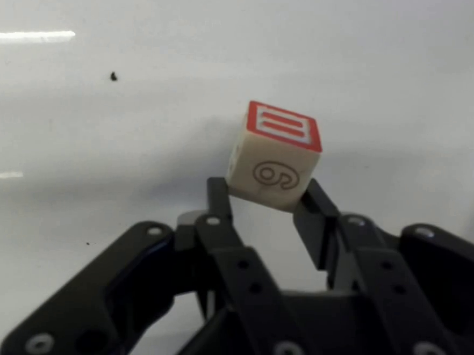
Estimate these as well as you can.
depth of the small wooden block
No need to be exact.

Roughly 6in.

Any idea how wide the small wooden block is? No need to be exact.

Roughly 1in.

